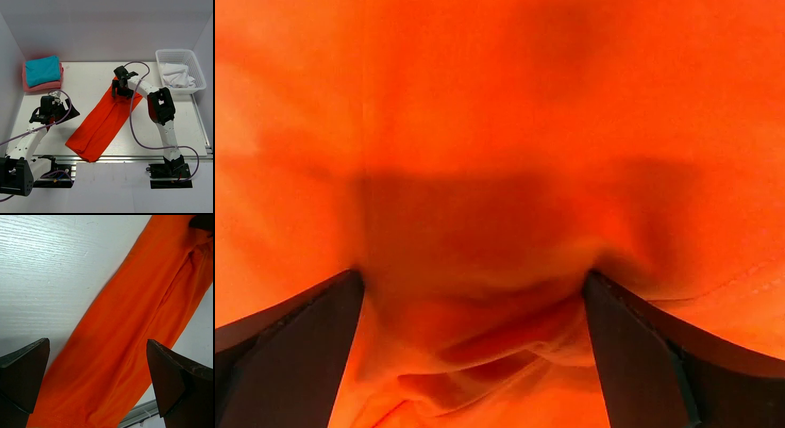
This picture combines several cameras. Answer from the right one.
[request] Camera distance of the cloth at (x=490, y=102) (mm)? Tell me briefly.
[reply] 118 millimetres from the camera.
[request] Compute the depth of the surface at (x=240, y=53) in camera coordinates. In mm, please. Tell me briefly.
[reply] I'd say 114 millimetres.
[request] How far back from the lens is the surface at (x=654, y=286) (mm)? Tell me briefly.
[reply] It's 132 millimetres away.
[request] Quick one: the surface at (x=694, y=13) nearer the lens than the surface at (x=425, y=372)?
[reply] yes
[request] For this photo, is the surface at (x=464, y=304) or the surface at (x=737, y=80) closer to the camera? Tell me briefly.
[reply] The surface at (x=737, y=80), I think.
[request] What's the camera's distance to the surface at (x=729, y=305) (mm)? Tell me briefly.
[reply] About 134 millimetres from the camera.
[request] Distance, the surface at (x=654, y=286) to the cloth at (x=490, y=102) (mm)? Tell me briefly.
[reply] Approximately 76 millimetres.
